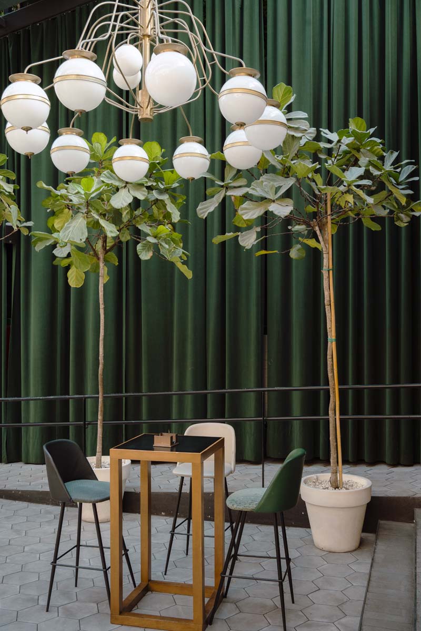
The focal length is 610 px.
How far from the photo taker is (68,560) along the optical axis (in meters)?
3.57

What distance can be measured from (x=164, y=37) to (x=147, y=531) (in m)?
2.38

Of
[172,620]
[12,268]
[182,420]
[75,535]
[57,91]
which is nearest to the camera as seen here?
[57,91]

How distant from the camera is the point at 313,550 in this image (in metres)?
3.65

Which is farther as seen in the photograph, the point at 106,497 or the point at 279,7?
the point at 279,7

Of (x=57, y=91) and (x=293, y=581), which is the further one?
(x=293, y=581)

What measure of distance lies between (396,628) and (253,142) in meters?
2.09

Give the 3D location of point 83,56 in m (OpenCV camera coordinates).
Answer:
(-0.45, -0.93, 2.17)

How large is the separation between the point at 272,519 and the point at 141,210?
231 centimetres

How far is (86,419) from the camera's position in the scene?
5875 millimetres

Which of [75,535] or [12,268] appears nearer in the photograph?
[75,535]

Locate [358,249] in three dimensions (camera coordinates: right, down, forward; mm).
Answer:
(1287, -576, 5301)

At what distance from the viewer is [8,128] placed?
8.25 feet

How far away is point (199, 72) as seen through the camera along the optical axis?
538 centimetres

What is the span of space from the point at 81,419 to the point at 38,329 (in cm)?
100

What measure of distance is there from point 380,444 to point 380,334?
946 millimetres

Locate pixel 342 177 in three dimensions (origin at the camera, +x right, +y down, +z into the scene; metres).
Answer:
(0.70, -0.73, 3.21)

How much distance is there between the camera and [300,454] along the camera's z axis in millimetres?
2820

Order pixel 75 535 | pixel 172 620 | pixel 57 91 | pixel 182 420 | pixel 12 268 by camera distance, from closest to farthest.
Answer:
pixel 57 91, pixel 172 620, pixel 75 535, pixel 182 420, pixel 12 268

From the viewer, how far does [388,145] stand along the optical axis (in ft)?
17.0

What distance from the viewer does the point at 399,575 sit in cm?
308

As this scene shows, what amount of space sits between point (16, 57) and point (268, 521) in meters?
5.39

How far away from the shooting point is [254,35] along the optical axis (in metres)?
5.59
